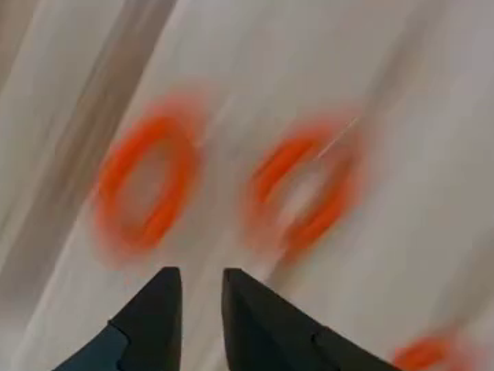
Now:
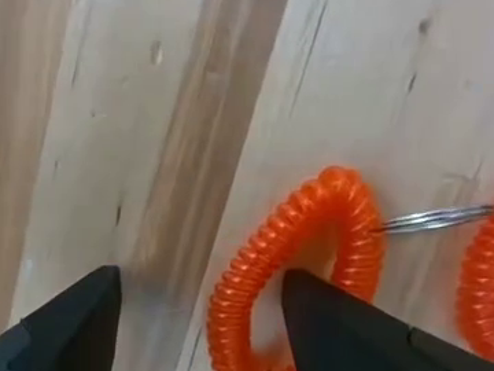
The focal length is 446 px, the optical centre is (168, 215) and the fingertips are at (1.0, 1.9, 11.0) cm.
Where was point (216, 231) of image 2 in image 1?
[108, 144]
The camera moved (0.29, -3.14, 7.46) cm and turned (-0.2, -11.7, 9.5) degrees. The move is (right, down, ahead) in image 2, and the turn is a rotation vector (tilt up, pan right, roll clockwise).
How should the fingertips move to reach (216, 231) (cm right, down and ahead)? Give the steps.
Match in image 1: (108, 144)
Lens distortion: small
Corrected for the turn = (108, 144) rotated by (0.2, 11.7, -9.5) degrees = (188, 146)
Parallax in y = 146 − 231 = -85 px
Pixels from centre = 146 − 215 = -69 px
Depth = (focal length × move down − pixels from centre × move ahead) / parallax = (446 × (-3.14) − (-69) × 7.46) / (-85) = (-1400.44 − (-514.74)) / (-85) = -885.7 / (-85) = 10.4 cm
Right of the camera = (x − centre x) × depth / focal length = (216 − 168) × 10.4 / 446 = 1.1 cm
Down from the camera = (y − centre y) × depth / focal length = (231 − 215) × 10.4 / 446 = 0.4 cm
Offset = (right, down, depth) − fingertips = (1.1, 0.4, 10.4) − (1.0, 1.9, 11.0) = (0.1, -1.5, -0.6) cm
Is that point where the fingertips would close? maybe
